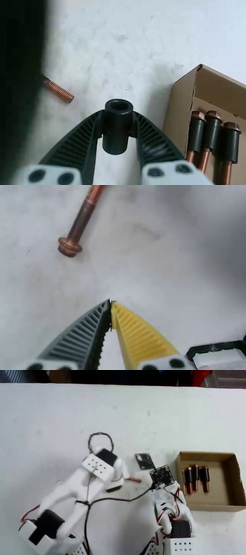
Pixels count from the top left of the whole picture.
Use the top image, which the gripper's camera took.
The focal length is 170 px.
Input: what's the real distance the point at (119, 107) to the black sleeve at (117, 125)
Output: Approximately 17 mm.
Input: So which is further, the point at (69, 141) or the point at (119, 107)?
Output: It's the point at (119, 107).
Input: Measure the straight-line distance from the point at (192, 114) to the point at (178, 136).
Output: It's about 55 mm.
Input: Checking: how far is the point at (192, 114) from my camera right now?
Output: Approximately 209 mm.
